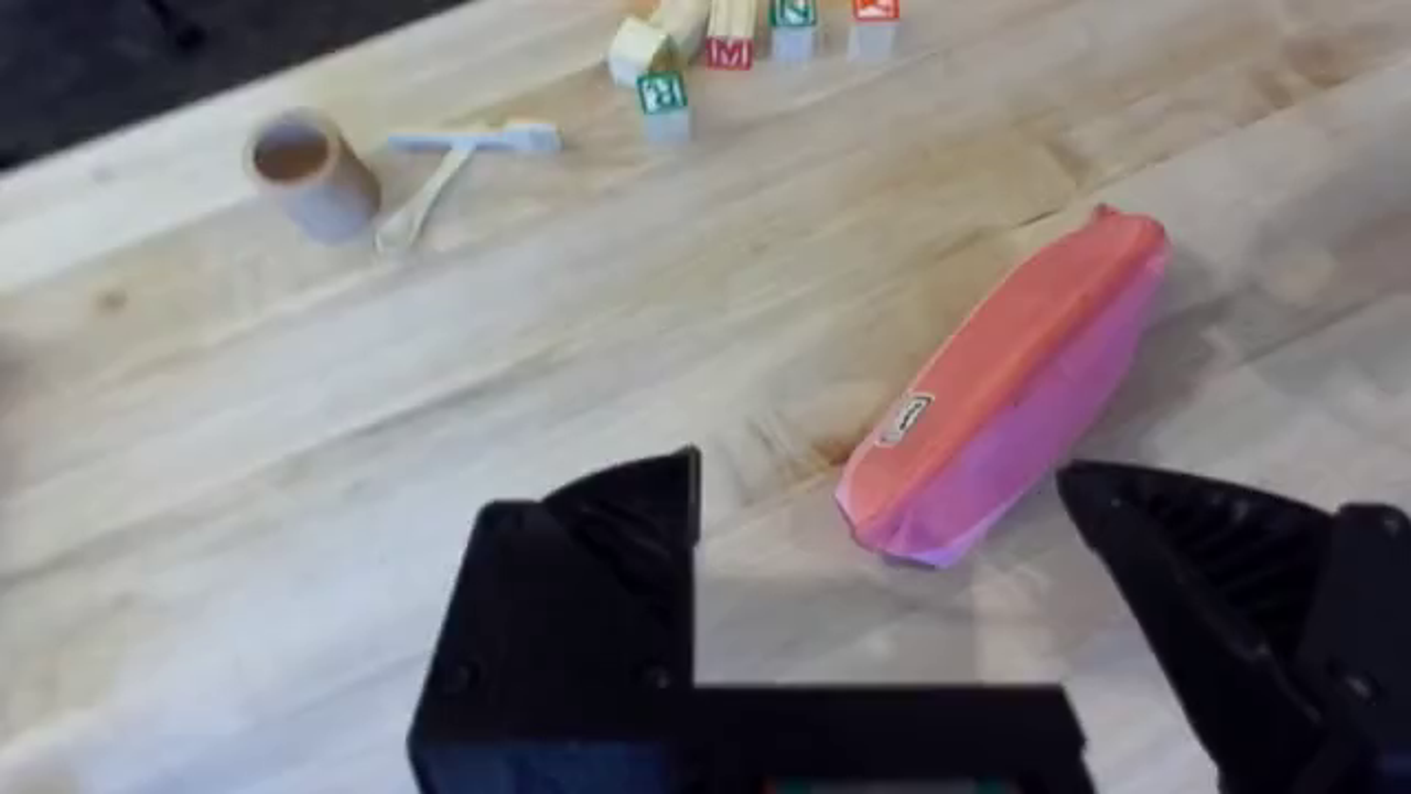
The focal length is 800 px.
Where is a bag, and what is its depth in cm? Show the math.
Position in the image: (1004, 384)
Opposite edges: (878, 549), (1153, 219)
Apparent size = √((1153 - 878)² + (549 - 219)²) = 430 px
Actual size ≈ 22.4 cm
Distance = focal length · actual size / apparent size = 800 · 22.4 / 430 = 41.7 cm
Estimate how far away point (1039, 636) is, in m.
0.436
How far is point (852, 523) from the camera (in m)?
0.427
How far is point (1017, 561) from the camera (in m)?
0.446
